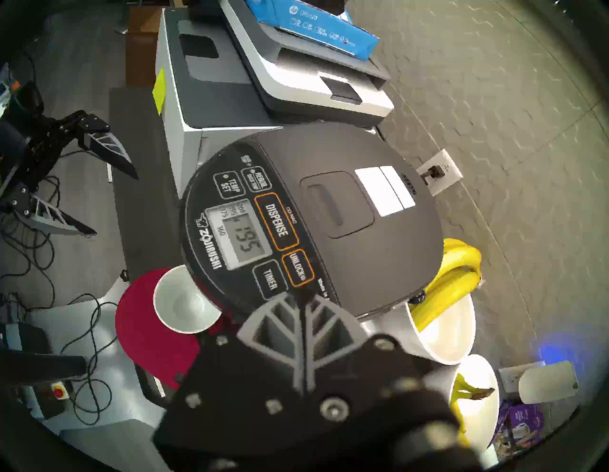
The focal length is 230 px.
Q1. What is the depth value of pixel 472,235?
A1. 46.0cm.

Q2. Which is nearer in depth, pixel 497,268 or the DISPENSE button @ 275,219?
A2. The DISPENSE button @ 275,219.

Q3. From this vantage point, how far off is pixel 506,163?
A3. 37.8cm.

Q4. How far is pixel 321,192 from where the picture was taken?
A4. 19.3cm.

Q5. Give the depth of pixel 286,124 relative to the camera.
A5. 36.7cm.

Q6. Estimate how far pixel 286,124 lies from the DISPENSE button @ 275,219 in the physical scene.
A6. 26.0cm.

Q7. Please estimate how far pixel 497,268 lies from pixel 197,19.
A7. 82.0cm.

